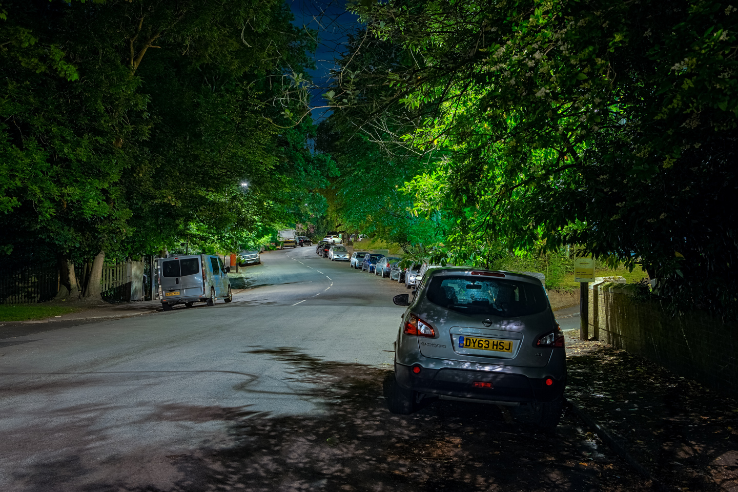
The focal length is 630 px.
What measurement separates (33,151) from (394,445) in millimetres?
17527

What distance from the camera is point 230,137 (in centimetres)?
2942

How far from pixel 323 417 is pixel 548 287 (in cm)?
1831

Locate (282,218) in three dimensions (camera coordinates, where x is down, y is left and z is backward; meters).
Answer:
(-1.46, 4.63, -33.78)

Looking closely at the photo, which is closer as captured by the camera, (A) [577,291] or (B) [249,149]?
(A) [577,291]

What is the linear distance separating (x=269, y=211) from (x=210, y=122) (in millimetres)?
5706

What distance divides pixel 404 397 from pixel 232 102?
26.1 metres

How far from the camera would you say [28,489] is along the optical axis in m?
4.50

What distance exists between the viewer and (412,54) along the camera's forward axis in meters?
9.05

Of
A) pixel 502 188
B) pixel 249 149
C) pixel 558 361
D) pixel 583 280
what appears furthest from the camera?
pixel 249 149

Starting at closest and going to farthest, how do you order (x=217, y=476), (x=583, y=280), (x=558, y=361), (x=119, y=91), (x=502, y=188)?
1. (x=217, y=476)
2. (x=558, y=361)
3. (x=502, y=188)
4. (x=583, y=280)
5. (x=119, y=91)

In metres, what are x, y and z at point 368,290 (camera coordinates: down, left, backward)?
(2.37, 0.01, -33.56)

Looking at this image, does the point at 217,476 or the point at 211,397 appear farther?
the point at 211,397

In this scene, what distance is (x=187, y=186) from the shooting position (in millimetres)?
25578

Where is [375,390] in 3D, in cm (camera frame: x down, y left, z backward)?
(192, -9, -845)

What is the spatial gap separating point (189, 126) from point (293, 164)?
11451mm

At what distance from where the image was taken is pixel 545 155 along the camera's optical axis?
10109 mm

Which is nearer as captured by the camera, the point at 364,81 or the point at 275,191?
the point at 364,81

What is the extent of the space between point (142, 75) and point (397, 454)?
24598 mm

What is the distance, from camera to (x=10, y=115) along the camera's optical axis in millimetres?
19344

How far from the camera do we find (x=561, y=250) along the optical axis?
24.5m

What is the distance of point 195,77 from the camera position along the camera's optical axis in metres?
31.7

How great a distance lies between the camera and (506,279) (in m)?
6.96
